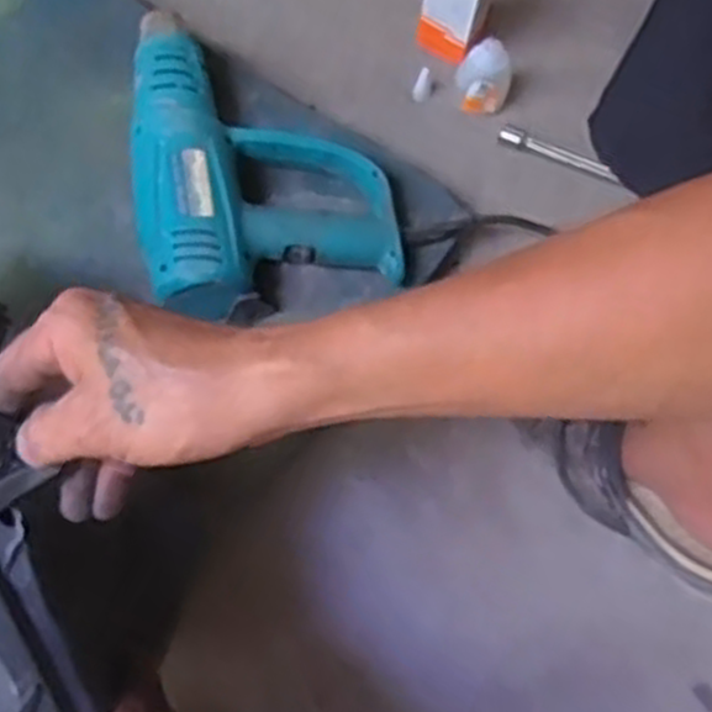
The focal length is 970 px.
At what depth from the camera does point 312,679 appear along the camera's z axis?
26.77 inches

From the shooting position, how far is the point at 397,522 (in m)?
0.710

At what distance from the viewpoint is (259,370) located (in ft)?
1.172

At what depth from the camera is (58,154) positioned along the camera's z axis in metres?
0.751

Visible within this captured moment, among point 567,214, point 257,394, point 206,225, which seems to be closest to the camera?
point 257,394

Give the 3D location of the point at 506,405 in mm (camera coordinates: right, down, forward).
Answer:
(55, 18, 358)

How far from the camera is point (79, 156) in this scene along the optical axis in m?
0.754

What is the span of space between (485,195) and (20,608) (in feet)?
1.764

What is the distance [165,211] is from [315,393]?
350 mm

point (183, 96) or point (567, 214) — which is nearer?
point (183, 96)

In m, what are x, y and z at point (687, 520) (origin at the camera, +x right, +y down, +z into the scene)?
(0.218, 0.108, 0.645)

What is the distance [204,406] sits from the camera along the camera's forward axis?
0.362 metres

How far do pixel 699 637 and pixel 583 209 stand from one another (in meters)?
0.345

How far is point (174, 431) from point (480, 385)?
0.115 meters

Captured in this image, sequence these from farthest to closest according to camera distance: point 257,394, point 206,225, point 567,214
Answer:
point 567,214
point 206,225
point 257,394

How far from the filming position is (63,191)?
744mm

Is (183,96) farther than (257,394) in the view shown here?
Yes

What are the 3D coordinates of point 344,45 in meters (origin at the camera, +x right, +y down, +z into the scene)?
(-0.010, -0.270, 0.844)

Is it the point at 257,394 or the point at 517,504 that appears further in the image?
the point at 517,504

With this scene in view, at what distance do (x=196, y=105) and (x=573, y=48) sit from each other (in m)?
0.341

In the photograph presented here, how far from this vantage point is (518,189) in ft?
2.655

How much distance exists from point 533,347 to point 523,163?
1.625 feet

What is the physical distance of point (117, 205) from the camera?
2.465 ft
